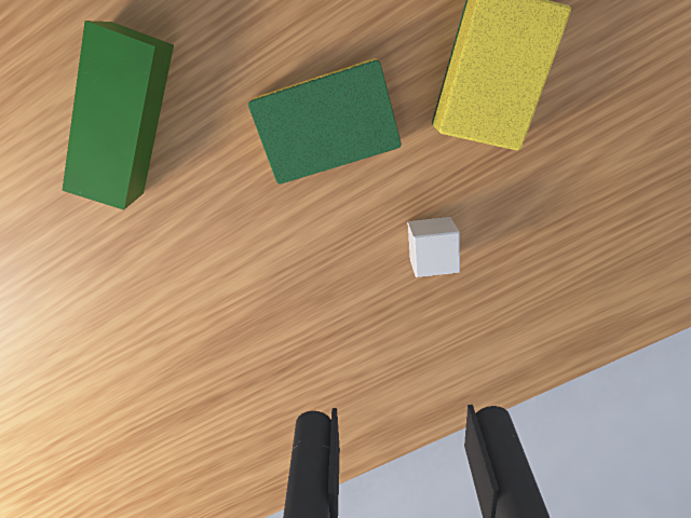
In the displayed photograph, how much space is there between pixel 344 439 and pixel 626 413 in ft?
3.63

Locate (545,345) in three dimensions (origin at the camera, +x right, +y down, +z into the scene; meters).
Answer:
(0.209, 0.091, 0.522)

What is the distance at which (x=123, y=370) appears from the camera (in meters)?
0.53

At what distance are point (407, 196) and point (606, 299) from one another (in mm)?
231

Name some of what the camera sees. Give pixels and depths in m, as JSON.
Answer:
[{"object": "sponge", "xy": [326, 121], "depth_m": 0.397}, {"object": "block", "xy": [434, 246], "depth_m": 0.430}]

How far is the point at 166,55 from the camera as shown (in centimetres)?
38.8

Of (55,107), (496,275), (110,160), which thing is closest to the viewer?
(110,160)

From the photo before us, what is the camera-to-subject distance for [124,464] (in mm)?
581

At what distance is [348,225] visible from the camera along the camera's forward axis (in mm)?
462

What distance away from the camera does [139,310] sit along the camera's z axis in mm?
496

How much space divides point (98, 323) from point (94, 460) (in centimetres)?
18.9

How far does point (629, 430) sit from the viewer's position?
1.37 m

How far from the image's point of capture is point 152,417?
0.55m

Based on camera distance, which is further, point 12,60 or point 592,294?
point 592,294

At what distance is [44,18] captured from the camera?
388 mm

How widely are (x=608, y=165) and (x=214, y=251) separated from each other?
36.6 centimetres

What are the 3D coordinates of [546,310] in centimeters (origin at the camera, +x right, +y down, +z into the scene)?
(20.3, 5.2, 50.4)

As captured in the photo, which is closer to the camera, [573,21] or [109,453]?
[573,21]
